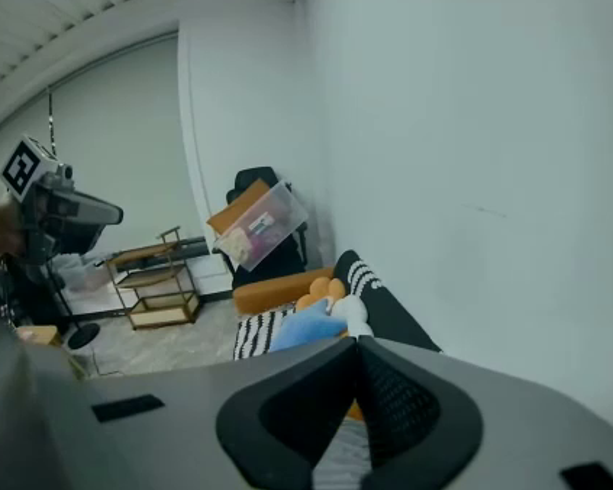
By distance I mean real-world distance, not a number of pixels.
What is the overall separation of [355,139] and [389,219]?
37.5 cm

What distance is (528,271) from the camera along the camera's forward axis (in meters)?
0.20

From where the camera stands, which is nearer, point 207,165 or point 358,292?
point 358,292

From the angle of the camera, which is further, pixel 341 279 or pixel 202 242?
pixel 202 242

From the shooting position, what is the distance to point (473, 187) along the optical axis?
0.908 feet

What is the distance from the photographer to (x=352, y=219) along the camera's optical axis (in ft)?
3.37

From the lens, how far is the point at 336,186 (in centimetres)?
123.2

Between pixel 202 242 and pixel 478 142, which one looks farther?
pixel 202 242

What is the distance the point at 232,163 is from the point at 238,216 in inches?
19.08

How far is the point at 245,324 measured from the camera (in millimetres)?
1135

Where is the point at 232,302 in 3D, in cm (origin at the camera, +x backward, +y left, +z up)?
(-205.3, 69.5, -52.7)

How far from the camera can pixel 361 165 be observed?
2.541ft

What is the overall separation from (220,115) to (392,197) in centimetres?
164.8

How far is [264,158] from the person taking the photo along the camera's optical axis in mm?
1722

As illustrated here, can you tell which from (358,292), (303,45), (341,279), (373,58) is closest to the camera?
(373,58)

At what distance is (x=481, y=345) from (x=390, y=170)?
0.49 metres

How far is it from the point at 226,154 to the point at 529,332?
1976 mm

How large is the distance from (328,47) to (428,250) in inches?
44.91

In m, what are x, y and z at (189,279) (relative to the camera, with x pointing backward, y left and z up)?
(-2.030, 1.103, -0.318)

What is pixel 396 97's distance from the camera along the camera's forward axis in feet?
1.43

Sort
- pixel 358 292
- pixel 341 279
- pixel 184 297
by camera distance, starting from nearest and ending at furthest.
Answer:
pixel 358 292, pixel 341 279, pixel 184 297

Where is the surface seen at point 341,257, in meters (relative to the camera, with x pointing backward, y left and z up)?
(-1.149, -0.181, -0.066)

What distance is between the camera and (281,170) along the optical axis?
1.76 meters
